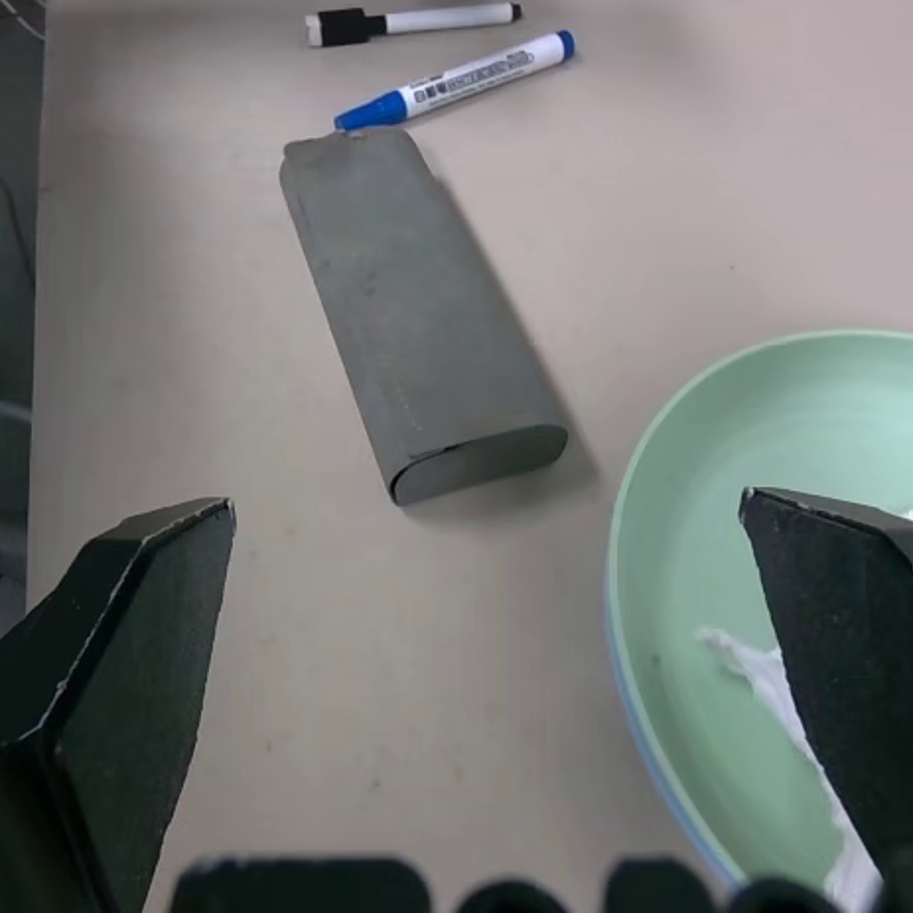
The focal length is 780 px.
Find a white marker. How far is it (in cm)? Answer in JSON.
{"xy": [340, 26], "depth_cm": 37.0}
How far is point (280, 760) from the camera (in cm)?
20.7
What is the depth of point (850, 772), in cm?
7.9
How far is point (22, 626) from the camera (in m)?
0.070
